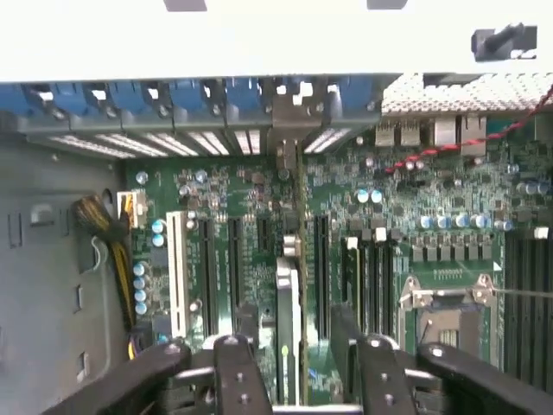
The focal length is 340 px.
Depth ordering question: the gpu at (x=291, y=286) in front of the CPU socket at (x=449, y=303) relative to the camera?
yes
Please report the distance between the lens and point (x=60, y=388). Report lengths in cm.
17 cm
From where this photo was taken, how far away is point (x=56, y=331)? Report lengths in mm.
165 mm
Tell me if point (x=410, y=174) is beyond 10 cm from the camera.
yes
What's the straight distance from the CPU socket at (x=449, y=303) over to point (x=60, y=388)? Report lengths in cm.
25 cm
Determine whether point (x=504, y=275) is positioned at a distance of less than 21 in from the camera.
yes
